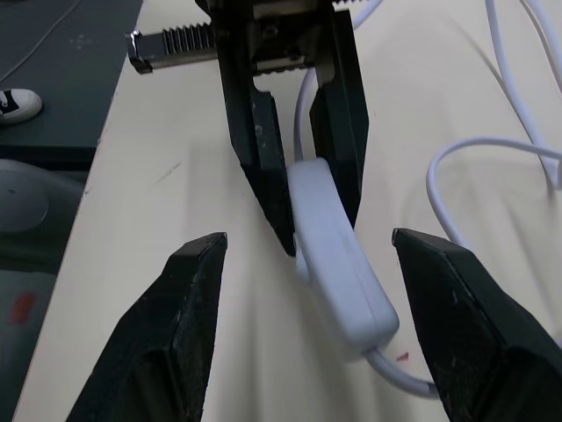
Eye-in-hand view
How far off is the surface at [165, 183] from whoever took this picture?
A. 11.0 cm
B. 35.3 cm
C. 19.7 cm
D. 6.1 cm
C.
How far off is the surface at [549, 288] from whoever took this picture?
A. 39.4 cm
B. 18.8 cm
B.
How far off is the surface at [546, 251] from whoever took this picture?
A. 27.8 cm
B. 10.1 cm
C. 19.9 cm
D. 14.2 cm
C.
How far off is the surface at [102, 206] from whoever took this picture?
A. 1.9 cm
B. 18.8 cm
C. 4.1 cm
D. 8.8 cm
B.
